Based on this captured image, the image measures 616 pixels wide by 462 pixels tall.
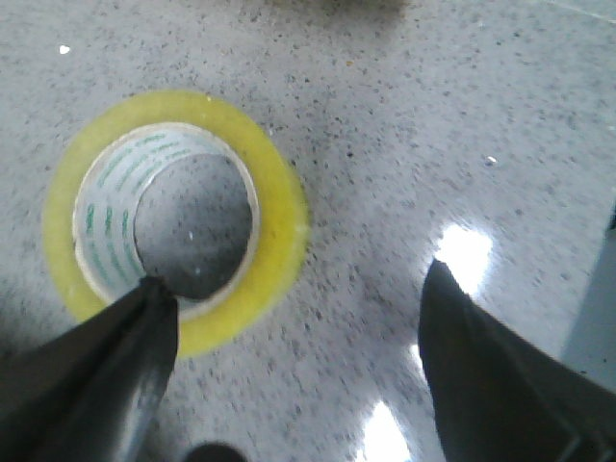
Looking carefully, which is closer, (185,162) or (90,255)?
(90,255)

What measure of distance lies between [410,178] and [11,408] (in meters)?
0.20

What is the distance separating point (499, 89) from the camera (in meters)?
0.23

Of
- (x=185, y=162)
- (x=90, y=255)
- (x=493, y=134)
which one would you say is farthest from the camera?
(x=185, y=162)

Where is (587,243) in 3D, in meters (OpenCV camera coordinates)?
(0.129, 0.016, 0.220)

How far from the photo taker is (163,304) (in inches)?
3.90

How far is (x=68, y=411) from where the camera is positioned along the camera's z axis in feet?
0.23

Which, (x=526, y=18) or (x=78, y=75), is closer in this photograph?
(x=526, y=18)

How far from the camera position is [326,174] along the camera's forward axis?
24.0cm

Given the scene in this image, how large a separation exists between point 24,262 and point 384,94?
21.2cm

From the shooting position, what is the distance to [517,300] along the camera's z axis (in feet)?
0.73

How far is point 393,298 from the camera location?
22.9cm

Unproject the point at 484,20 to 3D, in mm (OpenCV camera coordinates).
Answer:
(88, -94, 238)

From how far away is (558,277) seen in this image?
0.722ft

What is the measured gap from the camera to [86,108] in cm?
26.3

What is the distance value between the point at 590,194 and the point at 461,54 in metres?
0.09

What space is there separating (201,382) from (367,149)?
0.470ft

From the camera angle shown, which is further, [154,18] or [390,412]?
[154,18]

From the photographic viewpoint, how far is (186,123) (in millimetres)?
203

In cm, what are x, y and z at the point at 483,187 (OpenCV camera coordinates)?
(8.4, -1.1, 22.9)

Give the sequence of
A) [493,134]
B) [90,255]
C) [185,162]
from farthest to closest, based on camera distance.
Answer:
[185,162] > [493,134] > [90,255]

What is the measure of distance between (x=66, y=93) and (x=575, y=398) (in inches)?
10.93

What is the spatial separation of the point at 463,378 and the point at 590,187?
0.563ft
